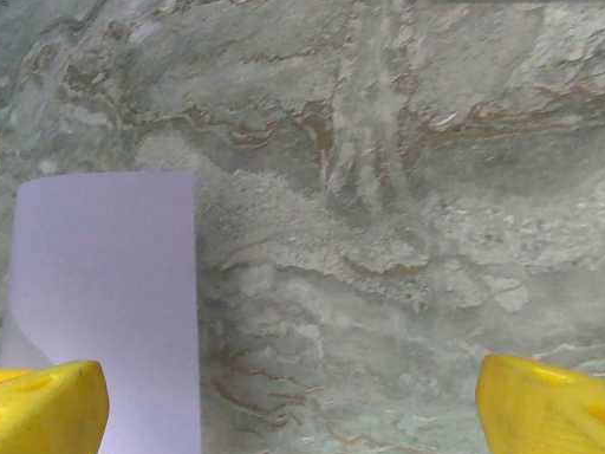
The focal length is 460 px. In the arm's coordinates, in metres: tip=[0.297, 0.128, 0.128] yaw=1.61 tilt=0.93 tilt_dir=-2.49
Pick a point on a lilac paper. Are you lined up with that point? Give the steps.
Lilac paper: at (103, 277)
Where the gripper would land if it went straight down: (469, 356)
Error right in the image ≈ -0.136 m
Error up in the image ≈ 0.036 m
Image right, in the arm's axes = (cos(yaw), sin(yaw)) = (cos(1.61), sin(1.61)) = (-0.039, 0.999)
Image up, in the arm's axes = (-sin(yaw), cos(yaw)) = (-0.999, -0.039)
Move = error right × image right + error up × image up = -0.136 × (-0.039, 0.999) + 0.036 × (-0.999, -0.039) = (-0.031, -0.137) m
Goal = tip + move = (0.297, 0.128) + (-0.031, -0.137) = (0.266, -0.009) m
Length of the move = √((-0.031)² + (-0.137)²) = 0.140 m
Lined up (within 0.02 m)? 0.140 ≥ 0.02, so no
